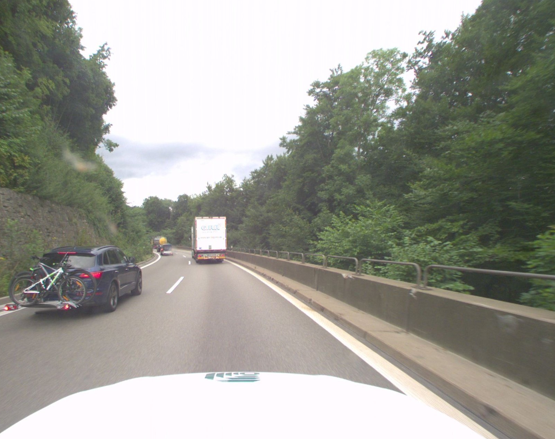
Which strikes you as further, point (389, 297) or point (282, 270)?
point (282, 270)

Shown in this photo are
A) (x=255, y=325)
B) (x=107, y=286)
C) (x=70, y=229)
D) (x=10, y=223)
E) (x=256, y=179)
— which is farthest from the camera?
(x=256, y=179)

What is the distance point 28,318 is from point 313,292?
7.14 meters

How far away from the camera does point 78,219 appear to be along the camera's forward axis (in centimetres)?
1804

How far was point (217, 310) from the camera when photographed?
25.4 feet

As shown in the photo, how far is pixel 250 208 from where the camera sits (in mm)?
68509

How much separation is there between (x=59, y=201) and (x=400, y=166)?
91.0 ft

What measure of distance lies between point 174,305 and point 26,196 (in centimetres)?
970

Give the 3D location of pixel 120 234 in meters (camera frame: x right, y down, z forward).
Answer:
(-13.60, 1.27, 27.19)

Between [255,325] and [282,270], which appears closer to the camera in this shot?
[255,325]

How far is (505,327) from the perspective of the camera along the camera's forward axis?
388 centimetres

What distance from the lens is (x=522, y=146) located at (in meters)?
14.8

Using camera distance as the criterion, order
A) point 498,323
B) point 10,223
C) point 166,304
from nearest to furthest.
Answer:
point 498,323 < point 166,304 < point 10,223

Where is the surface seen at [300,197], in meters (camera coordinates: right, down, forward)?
(2.69, -2.72, 45.49)

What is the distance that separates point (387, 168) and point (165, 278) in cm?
2441

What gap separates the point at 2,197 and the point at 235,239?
2247 inches

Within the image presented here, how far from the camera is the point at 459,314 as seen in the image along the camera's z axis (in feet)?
15.0

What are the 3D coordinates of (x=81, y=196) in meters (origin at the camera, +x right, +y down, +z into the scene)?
(-12.28, -1.45, 19.50)

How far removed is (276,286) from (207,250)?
15.2 m

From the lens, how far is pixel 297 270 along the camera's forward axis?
13.1 m

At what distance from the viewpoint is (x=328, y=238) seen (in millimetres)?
23428

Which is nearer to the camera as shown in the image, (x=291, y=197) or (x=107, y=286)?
(x=107, y=286)

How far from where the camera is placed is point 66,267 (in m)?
5.54
